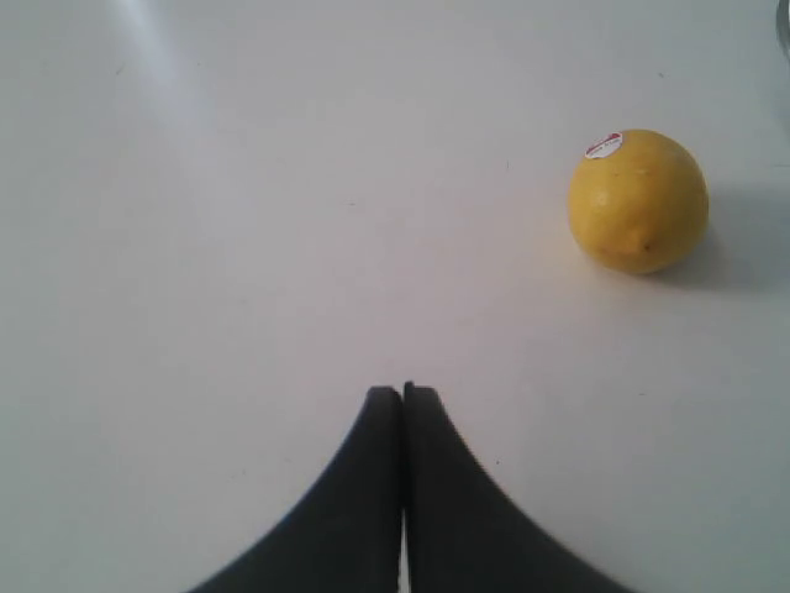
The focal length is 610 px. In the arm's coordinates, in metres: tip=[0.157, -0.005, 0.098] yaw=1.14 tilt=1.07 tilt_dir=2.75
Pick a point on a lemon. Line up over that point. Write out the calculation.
Lemon: pixel (638, 201)
Spot straight below the gripper: (416, 577)
Offset right in the image ≈ 0.089 m
Offset up in the image ≈ 0.119 m
Image right, in the arm's axes = (cos(yaw), sin(yaw)) = (cos(1.14), sin(1.14)) = (0.418, 0.909)
Image up, in the arm's axes = (-sin(yaw), cos(yaw)) = (-0.909, 0.418)
Move = offset right × image right + offset up × image up = 0.089 × (0.418, 0.909) + 0.119 × (-0.909, 0.418) = (-0.071, 0.131) m
Goal = tip + move = (0.157, -0.005) + (-0.071, 0.131) = (0.086, 0.126) m
Distance to move = √((-0.071)² + 0.131²) = 0.149 m
Lined up to begin with (within 0.02 m)? 0.149 ≥ 0.02, so no
